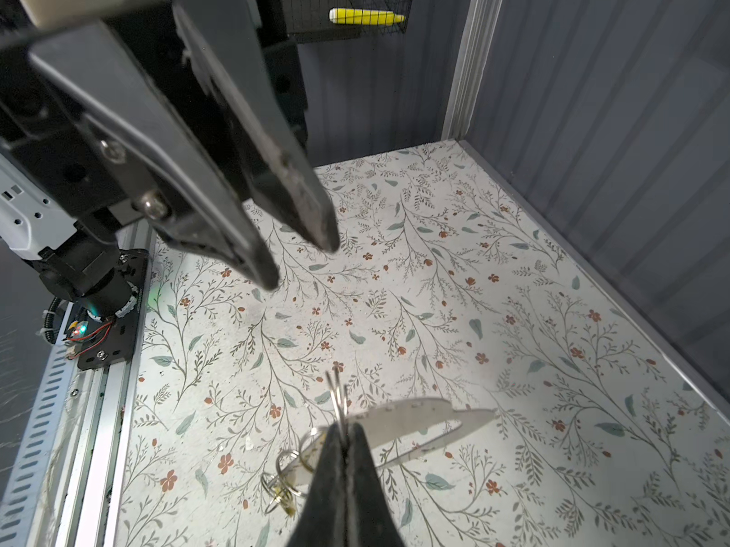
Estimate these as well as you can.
Q1. Tell me whether pixel (704,336) is closer to the camera than pixel (537,44). Return a boolean.
A1. true

Q2. Need depth of pixel (672,276) from the camera. (Unit: m)
A2. 0.464 meters

Q3. Which lies at a shorter distance from the camera: pixel (403,389) or pixel (501,186)?
A3. pixel (403,389)

Q4. Find the distance between pixel (331,323) and the camera. (Unit: m)
A4. 0.471 meters

Q5. What is the true 3D distance from pixel (501,186) to pixel (537,44), in m?
A5. 0.239 meters

Q6. Depth reading at pixel (33,410), in m?
A6. 0.380 meters

